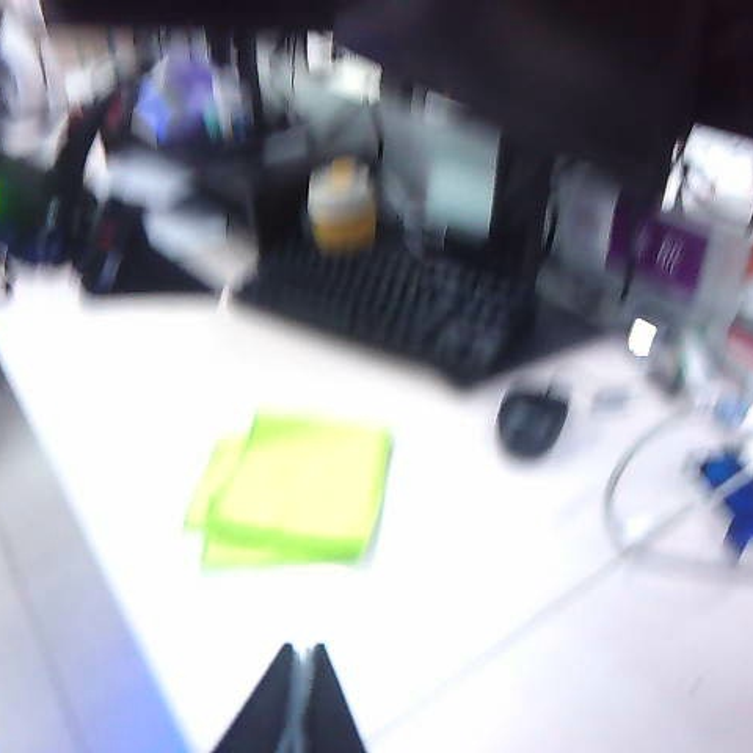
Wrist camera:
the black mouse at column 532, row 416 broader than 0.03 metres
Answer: Yes
